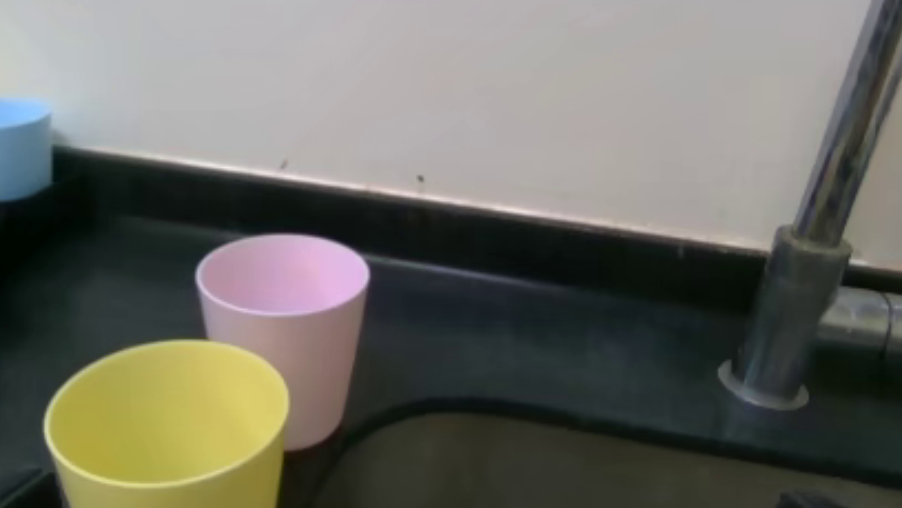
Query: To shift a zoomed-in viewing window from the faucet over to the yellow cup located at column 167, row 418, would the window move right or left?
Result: Left.
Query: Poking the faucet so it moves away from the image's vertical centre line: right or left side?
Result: Left.
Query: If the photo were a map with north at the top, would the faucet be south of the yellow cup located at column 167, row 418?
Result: No.
